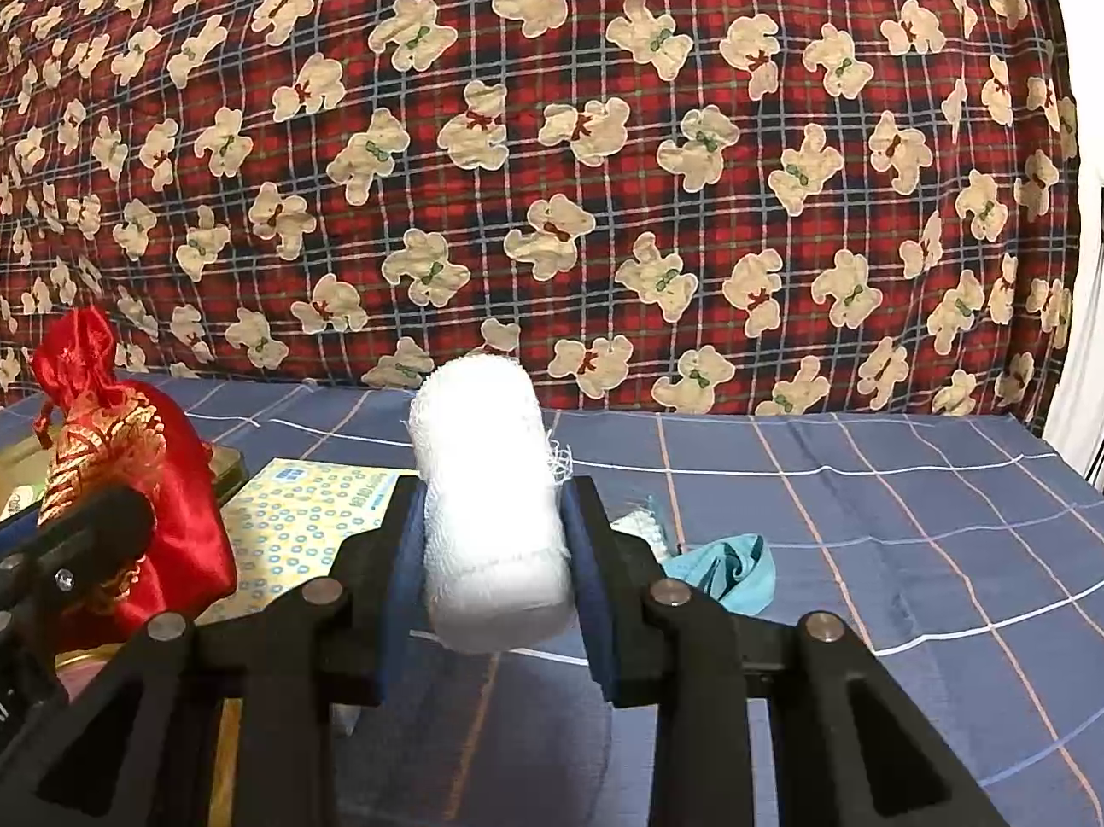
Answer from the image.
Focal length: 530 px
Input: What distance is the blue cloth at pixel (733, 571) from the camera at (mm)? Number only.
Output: 207
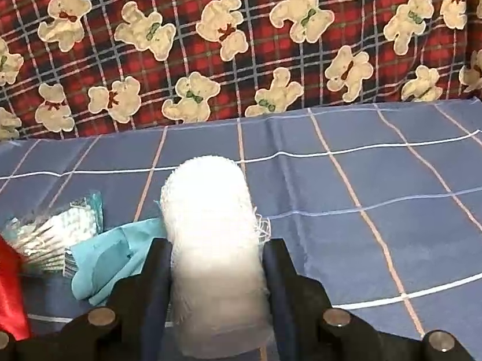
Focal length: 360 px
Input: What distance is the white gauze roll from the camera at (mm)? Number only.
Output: 122
